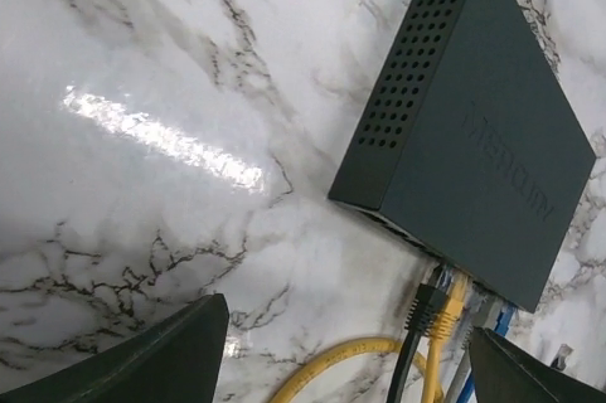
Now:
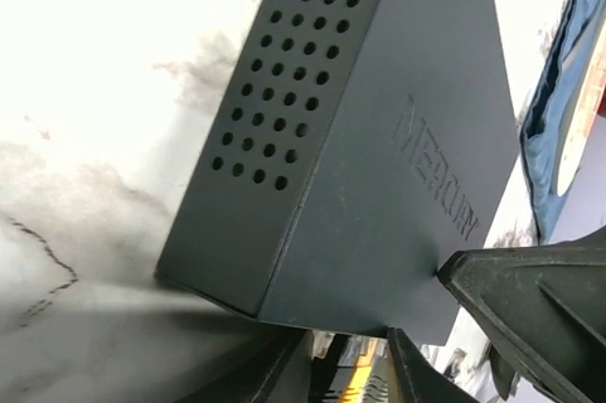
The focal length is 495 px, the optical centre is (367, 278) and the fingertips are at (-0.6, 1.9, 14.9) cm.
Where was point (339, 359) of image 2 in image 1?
[436, 283]
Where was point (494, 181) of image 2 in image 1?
[568, 180]
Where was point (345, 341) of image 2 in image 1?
[441, 272]
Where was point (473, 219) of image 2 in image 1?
[548, 206]
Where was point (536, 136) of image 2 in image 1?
out of view
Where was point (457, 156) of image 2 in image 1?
[523, 151]
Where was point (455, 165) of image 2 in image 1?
[521, 157]
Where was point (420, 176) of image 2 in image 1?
[488, 157]
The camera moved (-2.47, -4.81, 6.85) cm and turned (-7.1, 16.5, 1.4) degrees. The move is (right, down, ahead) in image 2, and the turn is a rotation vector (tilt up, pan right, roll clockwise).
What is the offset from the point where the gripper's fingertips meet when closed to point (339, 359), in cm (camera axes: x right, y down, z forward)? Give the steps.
Match in image 1: (436, 283)
Lens distortion: small
Without the rotation = (436, 283) rotated by (7.1, -16.5, -1.4) degrees = (292, 221)
Disparity in y = 221 - 359 = -138 px
Pixels from centre = 221 - 278 = -57 px
Depth = (focal length * move down - pixels from centre * move ahead) / disparity = (495 * (-4.81) - (-57) * 6.85) / (-138) = (-2380.95 - (-390.45)) / (-138) = -1990.5 / (-138) = 14.4 cm
Right of the camera = (x - centre x) * depth / focal length = (339 - 367) * 14.4 / 495 = -0.8 cm
Down from the camera = (y - centre y) * depth / focal length = (359 - 278) * 14.4 / 495 = 2.4 cm
Offset = (right, down, depth) - fingertips = (-0.8, 2.4, 14.4) - (-0.6, 1.9, 14.9) = (-0.2, 0.5, -0.5) cm
Between the fingers? yes
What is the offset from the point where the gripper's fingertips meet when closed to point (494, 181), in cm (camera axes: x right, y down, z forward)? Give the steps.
Match in image 1: (568, 180)
Lens distortion: small
Without the rotation = (568, 180) rotated by (7.1, -16.5, -1.4) degrees = (416, 120)
Disparity in x = 416 - 494 = -78 px
Pixels from centre = 416 - 367 = 49 px
Depth = (focal length * move right - pixels from centre * move ahead) / disparity = (495 * (-2.47) - 49 * 6.85) / (-78) = (-1222.65 - 335.65) / (-78) = -1558.3 / (-78) = 20.0 cm
Right of the camera = (x - centre x) * depth / focal length = (494 - 367) * 20.0 / 495 = 5.1 cm
Down from the camera = (y - centre y) * depth / focal length = (181 - 278) * 20.0 / 495 = -3.9 cm
Offset = (right, down, depth) - fingertips = (5.1, -3.9, 20.0) - (-0.6, 1.9, 14.9) = (5.7, -5.8, 5.1) cm
Between the fingers? no
